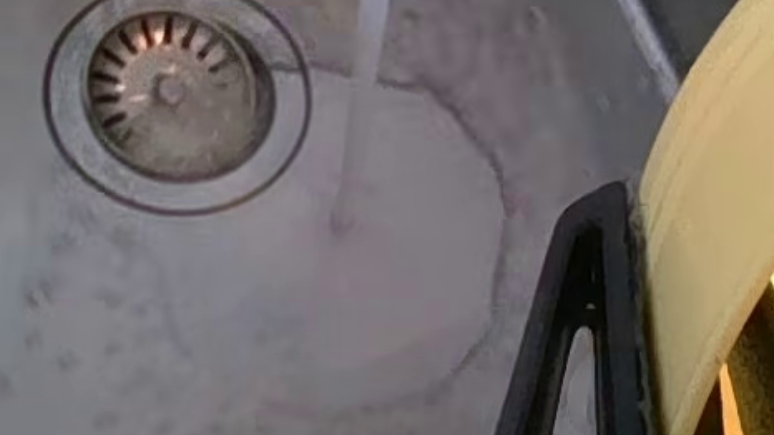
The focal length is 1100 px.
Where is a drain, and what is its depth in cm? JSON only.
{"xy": [178, 73], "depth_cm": 52.1}
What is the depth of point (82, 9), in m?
0.519
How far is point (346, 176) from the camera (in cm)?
49.6
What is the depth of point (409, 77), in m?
0.550
